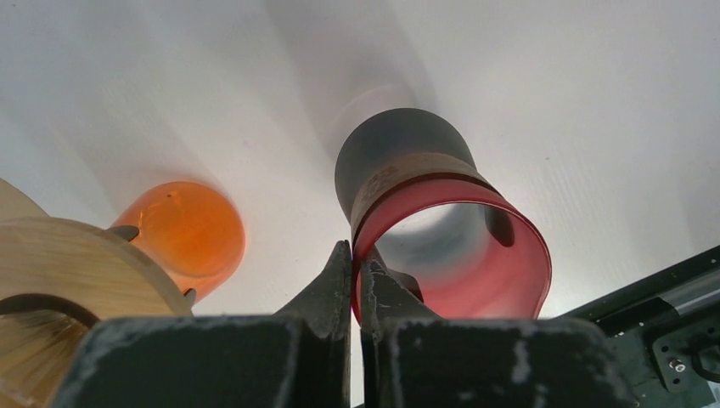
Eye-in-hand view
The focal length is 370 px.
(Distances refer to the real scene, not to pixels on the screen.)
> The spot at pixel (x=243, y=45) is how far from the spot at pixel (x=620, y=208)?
31.4 centimeters
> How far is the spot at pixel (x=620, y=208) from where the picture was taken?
29.1 centimeters
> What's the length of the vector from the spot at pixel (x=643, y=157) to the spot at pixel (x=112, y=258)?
34.9 centimeters
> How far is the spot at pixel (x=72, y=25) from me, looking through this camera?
24.6 centimeters
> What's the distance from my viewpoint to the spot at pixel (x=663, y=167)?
28.1 centimeters
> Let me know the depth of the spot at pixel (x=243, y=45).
25.2 centimeters
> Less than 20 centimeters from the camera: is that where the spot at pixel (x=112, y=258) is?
yes
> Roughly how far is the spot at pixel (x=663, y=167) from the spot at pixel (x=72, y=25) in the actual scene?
44.3 centimeters
